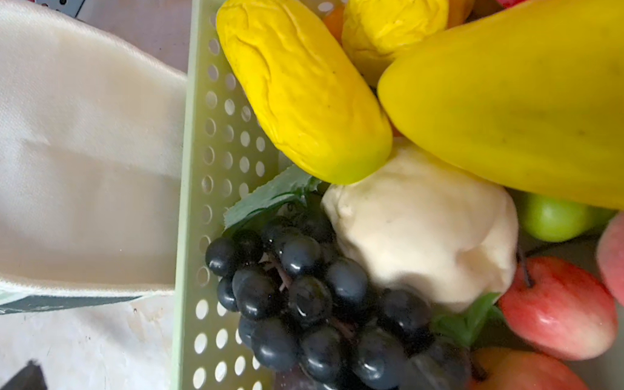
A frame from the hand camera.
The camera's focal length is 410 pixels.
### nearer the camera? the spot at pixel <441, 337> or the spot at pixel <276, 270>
The spot at pixel <441, 337>.

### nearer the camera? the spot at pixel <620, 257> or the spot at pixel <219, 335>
The spot at pixel <620, 257>.

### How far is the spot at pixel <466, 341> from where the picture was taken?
0.178 m.

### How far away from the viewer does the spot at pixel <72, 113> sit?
0.164 m.

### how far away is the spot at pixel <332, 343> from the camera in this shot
0.155 m.

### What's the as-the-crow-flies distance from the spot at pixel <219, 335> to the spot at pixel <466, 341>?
0.114 m.

